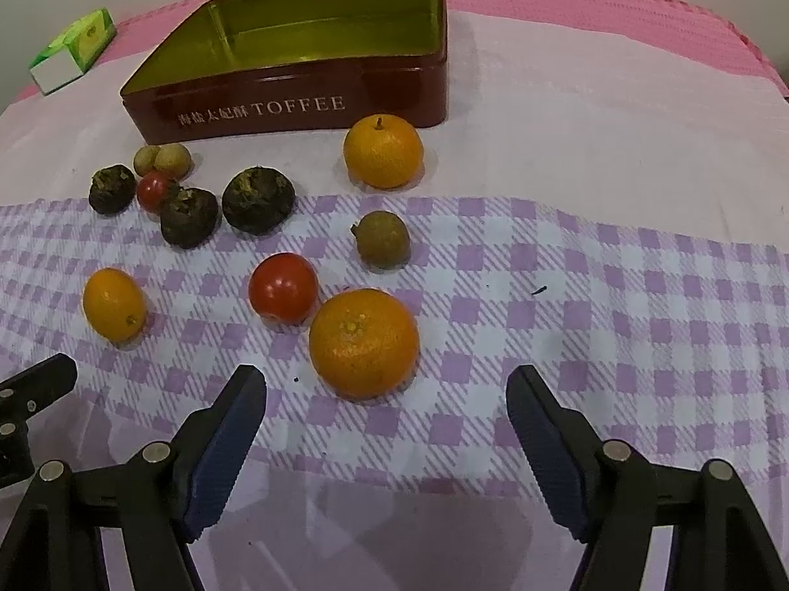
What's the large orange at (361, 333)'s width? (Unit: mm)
40

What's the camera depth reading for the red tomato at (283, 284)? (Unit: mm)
158

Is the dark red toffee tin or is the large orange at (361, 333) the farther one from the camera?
dark red toffee tin

